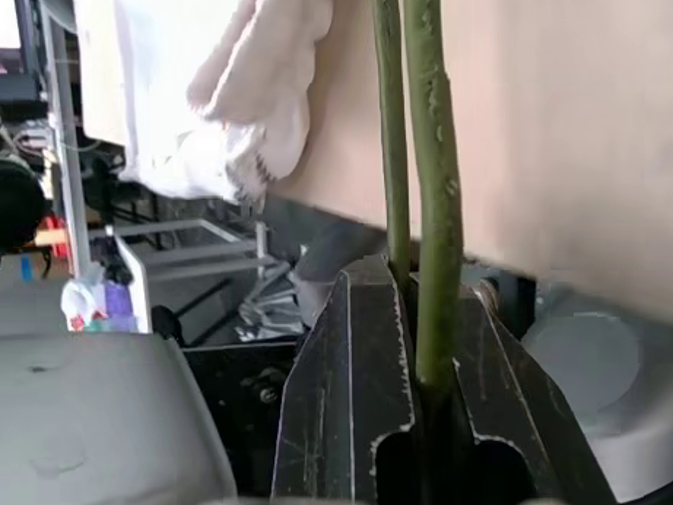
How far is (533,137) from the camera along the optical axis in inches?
4.63

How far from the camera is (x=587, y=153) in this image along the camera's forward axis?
0.351 ft

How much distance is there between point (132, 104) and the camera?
0.34m

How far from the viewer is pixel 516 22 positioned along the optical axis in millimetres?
117

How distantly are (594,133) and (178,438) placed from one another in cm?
20.4

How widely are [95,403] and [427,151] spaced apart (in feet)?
0.77

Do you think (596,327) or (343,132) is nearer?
(343,132)

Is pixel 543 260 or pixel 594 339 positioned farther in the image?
pixel 594 339

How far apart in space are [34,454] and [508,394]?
222 millimetres

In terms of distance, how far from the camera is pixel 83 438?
9.25 inches

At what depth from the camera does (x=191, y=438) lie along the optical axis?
9.65 inches

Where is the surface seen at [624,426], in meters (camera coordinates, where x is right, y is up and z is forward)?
(0.124, -0.075, 0.243)

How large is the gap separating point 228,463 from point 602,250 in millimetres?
192

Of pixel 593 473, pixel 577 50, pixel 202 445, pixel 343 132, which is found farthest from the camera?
pixel 202 445

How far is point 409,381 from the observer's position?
6.2cm

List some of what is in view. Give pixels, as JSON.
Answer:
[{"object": "wire", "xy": [429, 116]}]

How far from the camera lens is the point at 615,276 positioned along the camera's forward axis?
0.349 ft

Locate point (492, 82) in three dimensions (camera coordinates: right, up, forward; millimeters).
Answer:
(34, 37, 125)
